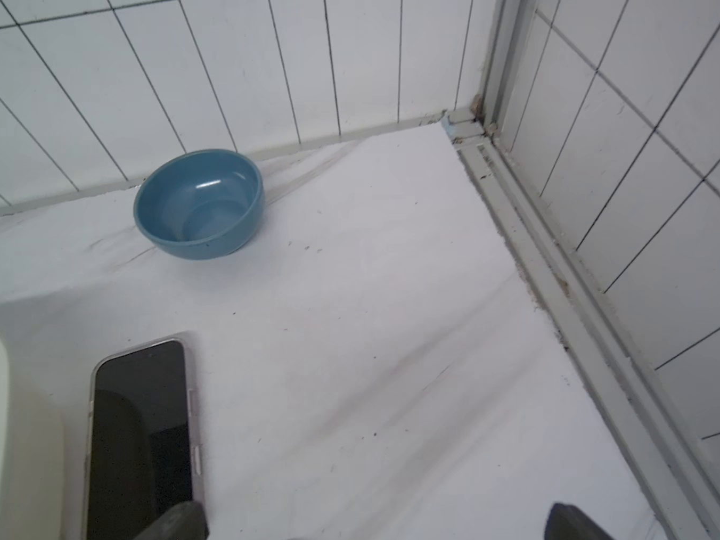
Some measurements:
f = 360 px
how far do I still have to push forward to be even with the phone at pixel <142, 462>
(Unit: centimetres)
12.0

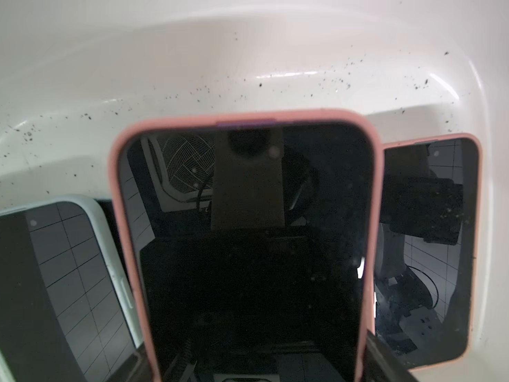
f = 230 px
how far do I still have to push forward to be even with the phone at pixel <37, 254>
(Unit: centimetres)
3.4

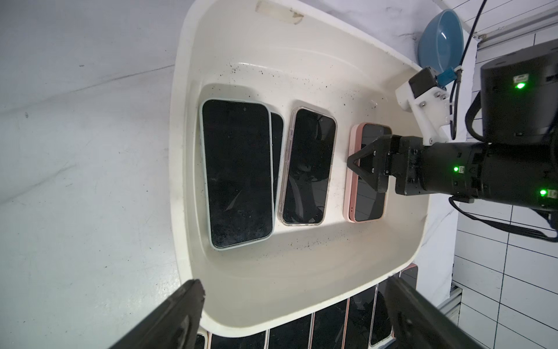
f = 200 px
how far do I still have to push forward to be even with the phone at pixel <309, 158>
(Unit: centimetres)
18.9

